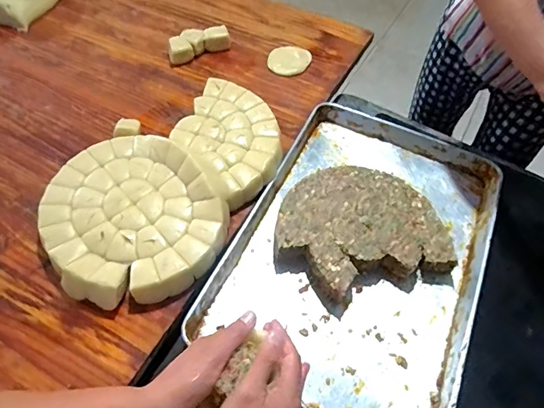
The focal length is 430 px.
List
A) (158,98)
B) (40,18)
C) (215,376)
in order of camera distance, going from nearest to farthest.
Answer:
(215,376), (158,98), (40,18)

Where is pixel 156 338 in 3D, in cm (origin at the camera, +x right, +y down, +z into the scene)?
(-17.9, 20.8, 65.5)

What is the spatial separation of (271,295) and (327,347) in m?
0.127

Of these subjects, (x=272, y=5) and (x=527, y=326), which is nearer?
(x=527, y=326)

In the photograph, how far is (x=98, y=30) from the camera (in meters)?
1.097

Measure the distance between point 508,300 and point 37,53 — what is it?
1.154 meters

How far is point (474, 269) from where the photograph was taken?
30.15 inches

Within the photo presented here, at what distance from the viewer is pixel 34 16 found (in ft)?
3.691

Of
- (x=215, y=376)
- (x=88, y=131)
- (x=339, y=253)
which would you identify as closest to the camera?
(x=215, y=376)

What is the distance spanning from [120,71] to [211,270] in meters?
0.578

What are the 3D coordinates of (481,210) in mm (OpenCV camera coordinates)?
(410, 12, 856)

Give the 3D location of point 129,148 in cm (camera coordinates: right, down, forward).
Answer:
(-27.2, -10.5, 80.5)

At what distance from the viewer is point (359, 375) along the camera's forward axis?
674mm

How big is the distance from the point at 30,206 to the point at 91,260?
20.3 centimetres

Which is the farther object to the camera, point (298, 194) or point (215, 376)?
point (298, 194)

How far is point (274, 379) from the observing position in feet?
1.287

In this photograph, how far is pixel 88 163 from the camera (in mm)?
781

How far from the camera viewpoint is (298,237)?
0.744 m

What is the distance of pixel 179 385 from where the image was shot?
14.29 inches

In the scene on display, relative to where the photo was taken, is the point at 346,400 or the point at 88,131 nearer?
the point at 346,400

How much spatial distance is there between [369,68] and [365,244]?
179.1 centimetres

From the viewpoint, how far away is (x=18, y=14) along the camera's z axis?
1074 millimetres

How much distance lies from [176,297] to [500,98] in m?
0.947
